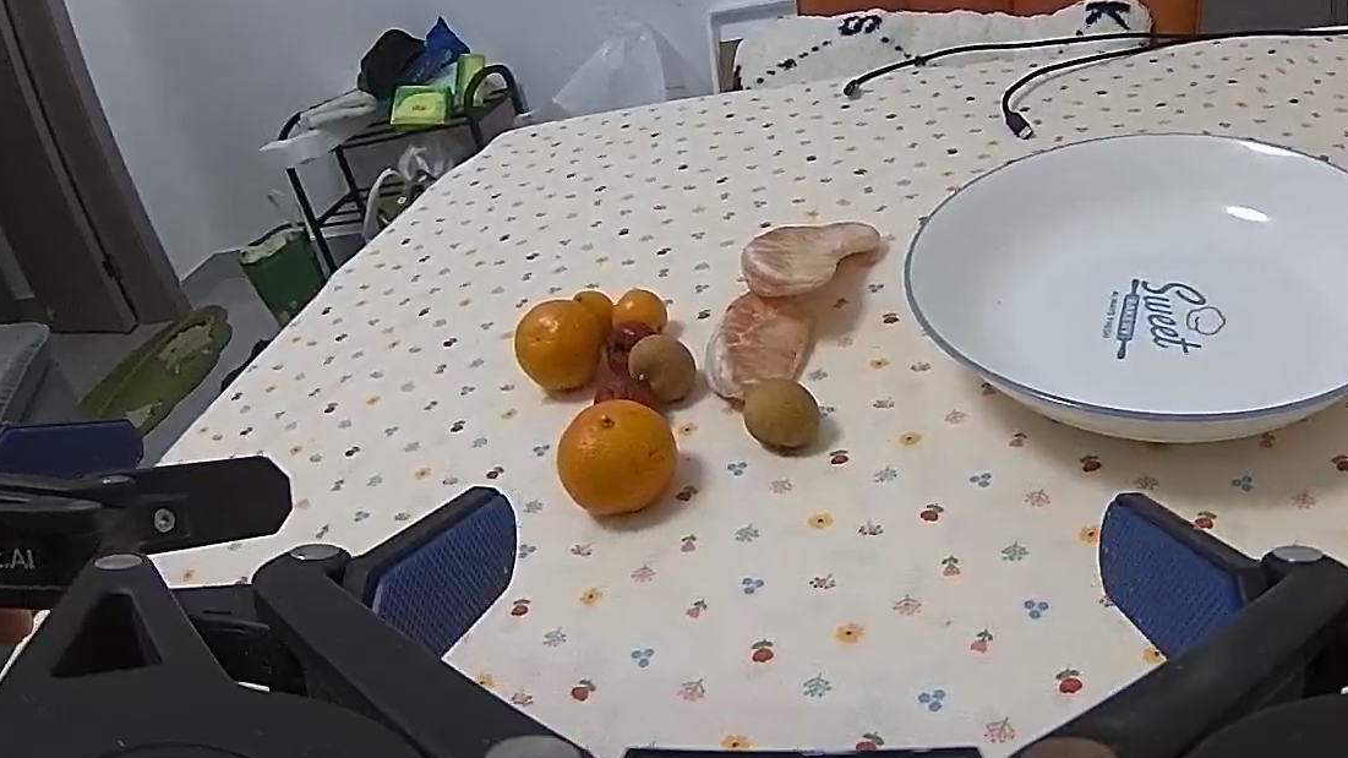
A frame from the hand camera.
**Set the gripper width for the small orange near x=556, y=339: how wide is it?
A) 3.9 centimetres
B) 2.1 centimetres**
A

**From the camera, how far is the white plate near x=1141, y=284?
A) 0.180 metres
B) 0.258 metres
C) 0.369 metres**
C

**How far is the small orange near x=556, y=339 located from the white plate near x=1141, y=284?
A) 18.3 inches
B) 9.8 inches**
B

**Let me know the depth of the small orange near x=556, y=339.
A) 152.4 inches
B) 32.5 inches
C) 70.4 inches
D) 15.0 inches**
D

